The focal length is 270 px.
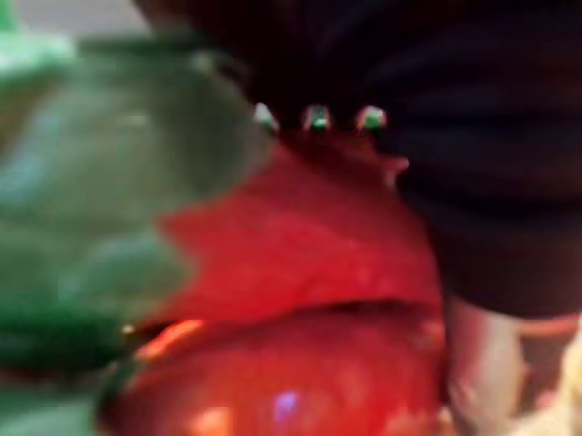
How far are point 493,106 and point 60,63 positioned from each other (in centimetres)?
13.8

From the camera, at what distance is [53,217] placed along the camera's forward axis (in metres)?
0.094

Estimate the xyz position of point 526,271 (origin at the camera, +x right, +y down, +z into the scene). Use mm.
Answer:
(68, 13, 83)

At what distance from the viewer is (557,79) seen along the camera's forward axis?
2.38 inches

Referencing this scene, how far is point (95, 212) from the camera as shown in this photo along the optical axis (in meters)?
0.099

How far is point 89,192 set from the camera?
0.098 meters

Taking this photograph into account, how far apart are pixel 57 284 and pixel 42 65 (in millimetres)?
77

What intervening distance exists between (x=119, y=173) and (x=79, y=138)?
18mm

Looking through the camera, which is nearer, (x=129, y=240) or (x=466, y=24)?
(x=466, y=24)

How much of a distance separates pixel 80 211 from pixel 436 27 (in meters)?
0.123

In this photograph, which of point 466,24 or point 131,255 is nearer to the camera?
point 466,24

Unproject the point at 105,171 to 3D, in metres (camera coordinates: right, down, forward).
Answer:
(-0.070, -0.020, 0.100)

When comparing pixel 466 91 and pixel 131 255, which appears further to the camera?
pixel 131 255

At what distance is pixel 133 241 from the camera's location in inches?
4.05

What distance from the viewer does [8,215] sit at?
9.0cm

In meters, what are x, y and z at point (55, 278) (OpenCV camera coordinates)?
(-0.084, 0.018, 0.095)

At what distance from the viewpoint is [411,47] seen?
0.242 feet

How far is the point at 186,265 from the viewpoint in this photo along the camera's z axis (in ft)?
0.343

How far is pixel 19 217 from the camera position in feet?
0.298
